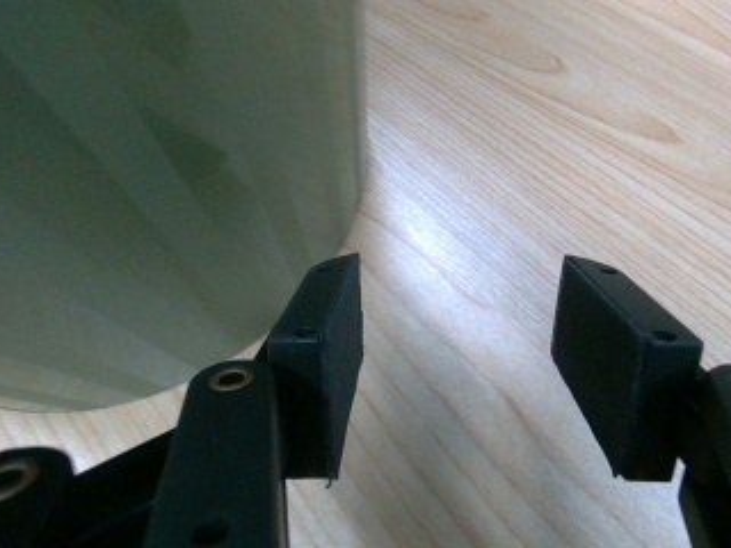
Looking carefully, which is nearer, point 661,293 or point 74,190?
point 74,190

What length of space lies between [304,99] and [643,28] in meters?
0.164

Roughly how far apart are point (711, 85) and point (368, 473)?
182mm

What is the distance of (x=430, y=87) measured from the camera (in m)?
0.186

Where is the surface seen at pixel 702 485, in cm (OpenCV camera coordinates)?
(4.4, 2.8, 6.1)

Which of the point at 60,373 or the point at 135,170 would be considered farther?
the point at 60,373

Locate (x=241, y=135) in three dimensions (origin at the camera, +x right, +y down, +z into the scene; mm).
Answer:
(-22, -25, 92)

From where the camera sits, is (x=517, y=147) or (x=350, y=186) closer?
(x=350, y=186)

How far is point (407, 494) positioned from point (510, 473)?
0.086ft

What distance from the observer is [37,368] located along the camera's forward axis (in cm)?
10.7

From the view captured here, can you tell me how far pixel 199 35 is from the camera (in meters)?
0.073

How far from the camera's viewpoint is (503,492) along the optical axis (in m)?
0.119

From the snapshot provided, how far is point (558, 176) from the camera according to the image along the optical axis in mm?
161

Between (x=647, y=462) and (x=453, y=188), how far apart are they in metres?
0.109

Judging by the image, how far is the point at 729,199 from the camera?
149mm

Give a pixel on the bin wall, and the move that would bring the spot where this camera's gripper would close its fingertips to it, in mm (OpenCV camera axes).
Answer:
[135,172], offset (-54, -22, -32)

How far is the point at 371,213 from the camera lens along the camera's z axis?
0.162 m

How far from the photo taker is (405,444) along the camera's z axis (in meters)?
0.128
